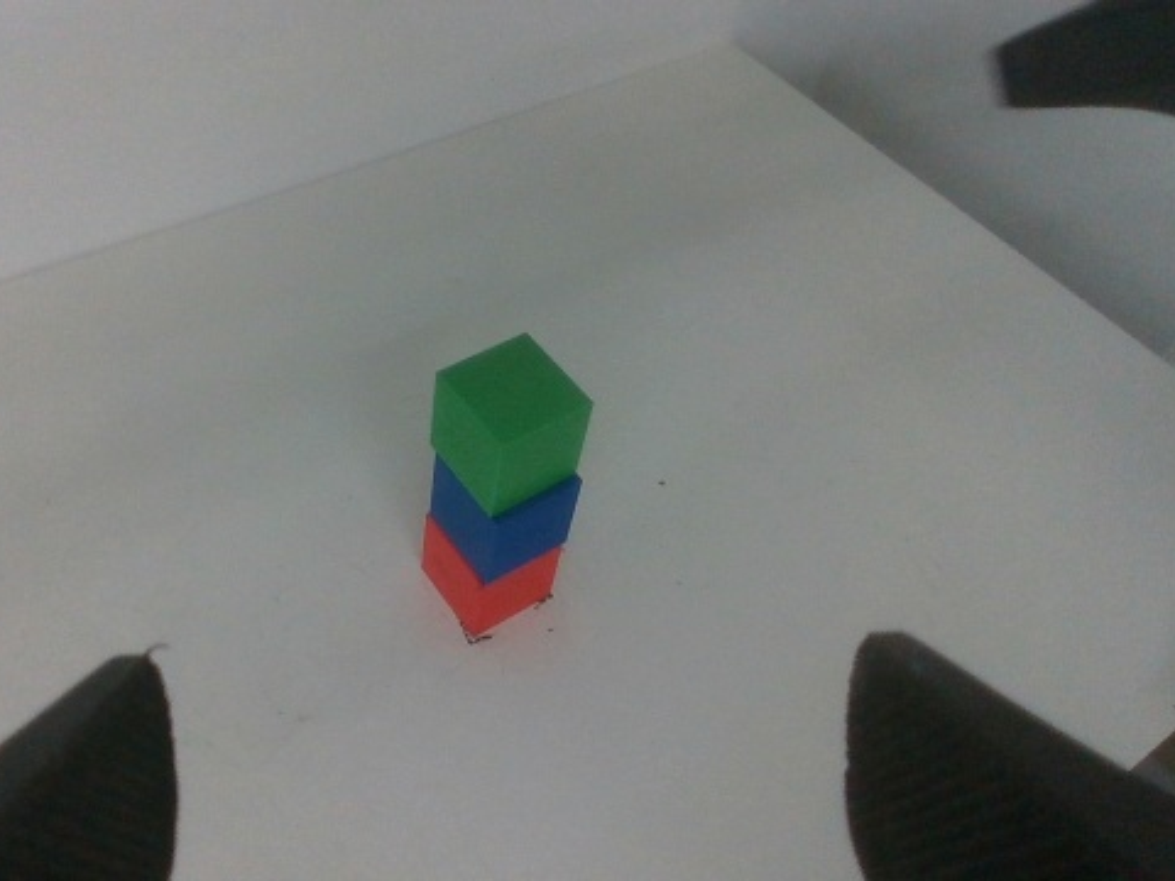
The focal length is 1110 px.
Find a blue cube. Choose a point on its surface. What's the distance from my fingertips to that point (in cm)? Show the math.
Where the fingertips would meet: at (510, 729), depth ≈ 11.9 cm
Blue cube: at (505, 539), depth ≈ 50.6 cm
Ahead = object depth - fingertip depth = 50.6 - 11.9 = 38.7 cm
Right of the fingertips ≈ 1.1 cm
Down from the fingertips ≈ 1.4 cm
Straight-line distance = sqrt(ahead^2 + right^2 + down^2) = sqrt(38.7^2 + 1.1^2 + 1.4^2) = 38.7 cm
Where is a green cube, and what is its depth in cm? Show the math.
Position in the image: (510, 407)
Opposite edges: (474, 355), (547, 488)
Span in pixels = sqrt((547 - 474)^2 + (488 - 355)^2) = 152 px
Physical span ≈ 6.8 cm
Depth = focal length * physical span / span in pixels = 1110 * 6.8 / 152 = 49.7 cm
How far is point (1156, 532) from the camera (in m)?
0.651
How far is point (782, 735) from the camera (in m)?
0.551
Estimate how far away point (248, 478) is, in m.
0.628
